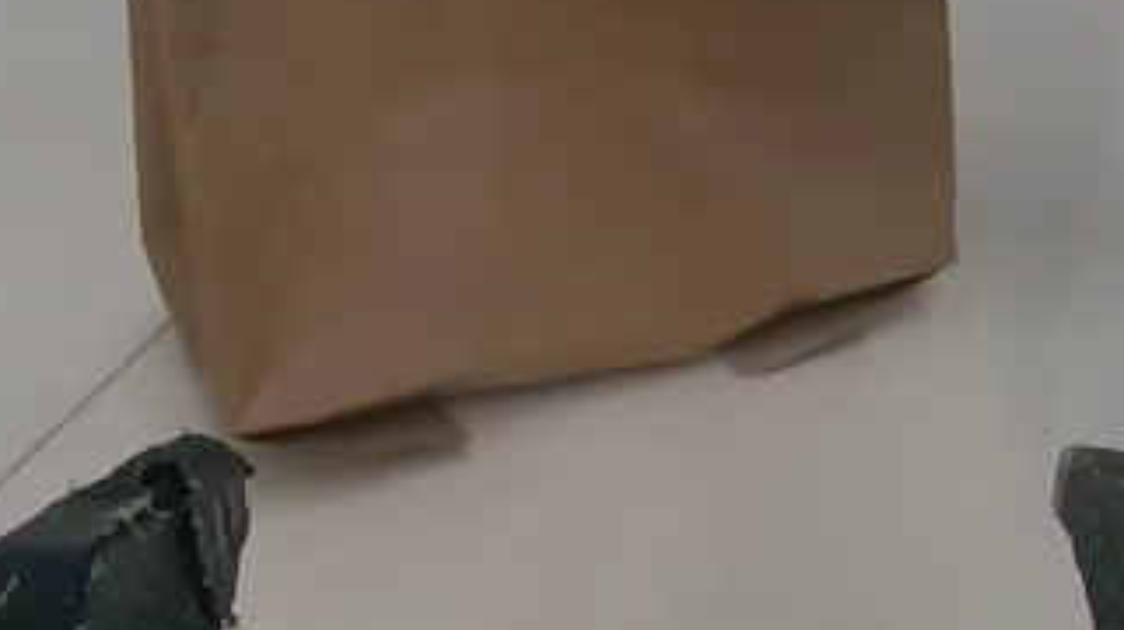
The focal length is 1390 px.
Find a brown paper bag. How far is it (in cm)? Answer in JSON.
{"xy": [495, 120], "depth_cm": 33.7}
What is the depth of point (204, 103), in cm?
31.5
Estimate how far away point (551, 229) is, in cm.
34.7
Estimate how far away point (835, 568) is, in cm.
31.9
